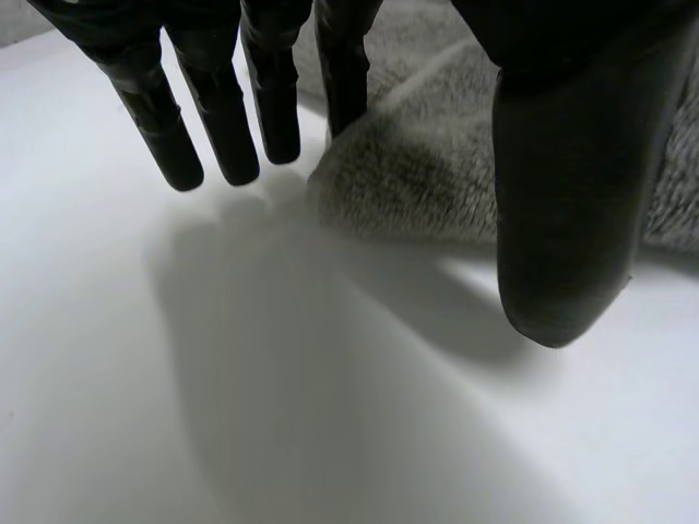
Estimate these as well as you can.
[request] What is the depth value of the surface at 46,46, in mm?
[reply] 503 millimeters
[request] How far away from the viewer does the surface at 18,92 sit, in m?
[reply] 0.417 meters
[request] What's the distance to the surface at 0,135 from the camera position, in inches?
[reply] 14.0 inches
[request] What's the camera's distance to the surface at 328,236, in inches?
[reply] 8.8 inches
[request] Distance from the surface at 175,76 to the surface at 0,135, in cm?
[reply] 15.1 centimeters
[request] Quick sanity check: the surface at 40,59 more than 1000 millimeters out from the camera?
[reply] No
